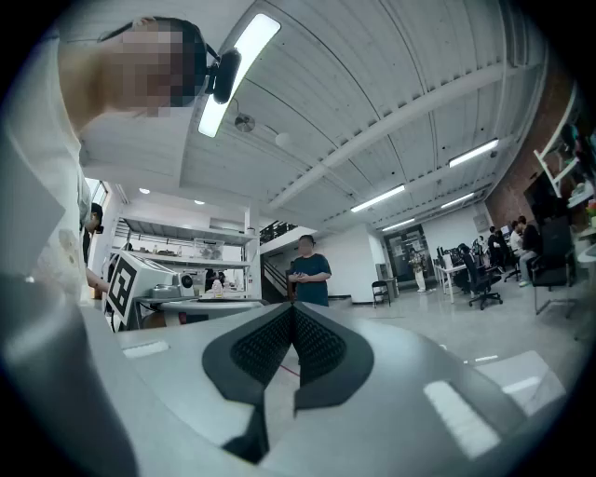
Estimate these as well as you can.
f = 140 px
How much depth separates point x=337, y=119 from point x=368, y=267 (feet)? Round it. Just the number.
10
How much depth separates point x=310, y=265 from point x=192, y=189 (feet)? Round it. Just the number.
1
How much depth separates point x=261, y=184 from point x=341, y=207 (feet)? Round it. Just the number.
4
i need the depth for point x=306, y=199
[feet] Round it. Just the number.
11
